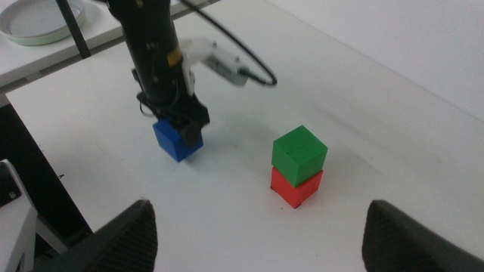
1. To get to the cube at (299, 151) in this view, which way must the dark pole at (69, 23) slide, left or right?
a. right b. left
a.
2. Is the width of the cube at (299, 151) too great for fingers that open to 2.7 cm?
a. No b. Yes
b.
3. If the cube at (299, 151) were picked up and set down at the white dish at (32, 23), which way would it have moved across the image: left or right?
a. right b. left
b.
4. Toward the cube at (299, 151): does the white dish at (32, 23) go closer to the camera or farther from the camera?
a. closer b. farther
a.
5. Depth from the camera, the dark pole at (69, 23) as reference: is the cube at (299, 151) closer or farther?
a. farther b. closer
b.
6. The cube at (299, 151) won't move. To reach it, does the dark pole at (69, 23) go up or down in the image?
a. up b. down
b.
